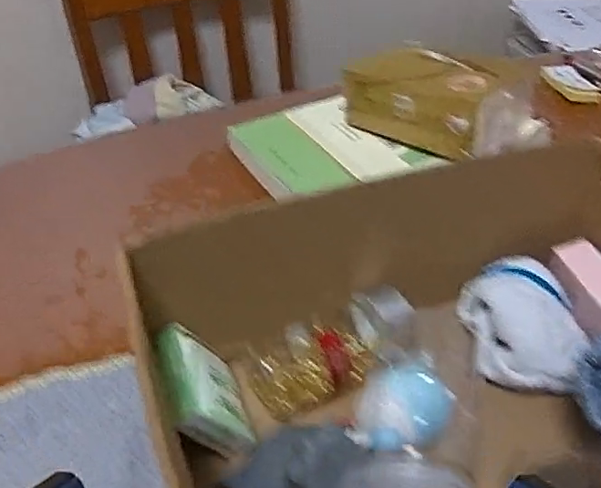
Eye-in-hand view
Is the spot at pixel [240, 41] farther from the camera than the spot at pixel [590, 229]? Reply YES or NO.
YES
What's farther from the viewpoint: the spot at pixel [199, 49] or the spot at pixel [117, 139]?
The spot at pixel [199, 49]
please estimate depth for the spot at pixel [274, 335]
39.5 centimetres
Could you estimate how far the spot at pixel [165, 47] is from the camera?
114.4 centimetres
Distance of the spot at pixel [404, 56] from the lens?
55.2 centimetres
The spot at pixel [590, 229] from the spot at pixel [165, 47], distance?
90.7 centimetres
